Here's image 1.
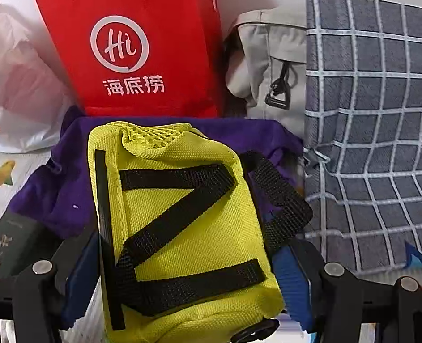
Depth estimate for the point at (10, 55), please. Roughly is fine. Around 32 cm
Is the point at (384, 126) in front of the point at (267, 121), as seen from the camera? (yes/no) Yes
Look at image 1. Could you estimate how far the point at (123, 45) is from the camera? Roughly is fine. Around 32 cm
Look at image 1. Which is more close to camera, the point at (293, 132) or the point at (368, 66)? The point at (368, 66)
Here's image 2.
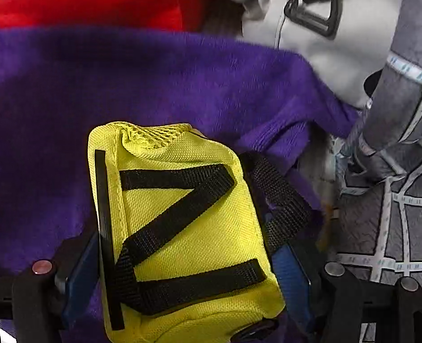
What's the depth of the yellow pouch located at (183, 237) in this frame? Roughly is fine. Around 11 cm
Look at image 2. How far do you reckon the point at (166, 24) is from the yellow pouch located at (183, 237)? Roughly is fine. Around 15 cm
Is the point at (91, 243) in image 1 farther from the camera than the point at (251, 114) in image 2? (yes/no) No
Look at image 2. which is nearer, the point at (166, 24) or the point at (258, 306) The point at (258, 306)
